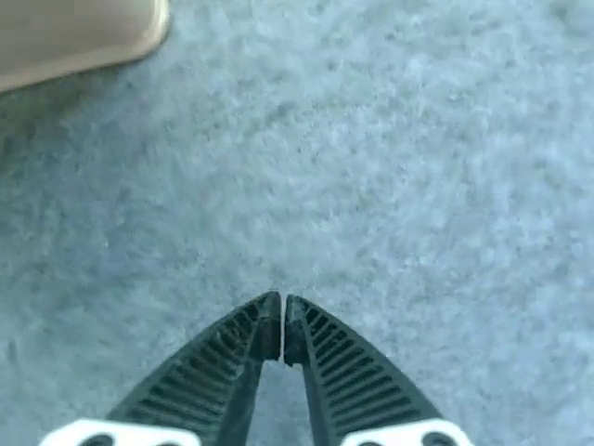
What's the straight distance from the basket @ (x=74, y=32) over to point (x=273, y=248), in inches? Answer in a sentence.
The real-world distance between the basket @ (x=74, y=32) and point (x=273, y=248) is approximately 4.6 inches.
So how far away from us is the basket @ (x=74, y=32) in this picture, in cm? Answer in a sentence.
The camera is separated from the basket @ (x=74, y=32) by 16.5 centimetres.
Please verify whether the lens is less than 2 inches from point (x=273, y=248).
no
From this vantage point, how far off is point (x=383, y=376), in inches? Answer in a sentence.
From where the picture was taken, point (x=383, y=376) is about 3.6 inches away.
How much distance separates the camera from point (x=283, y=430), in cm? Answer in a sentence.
In camera coordinates, point (x=283, y=430) has a depth of 13.6 centimetres.
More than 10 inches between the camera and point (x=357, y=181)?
no
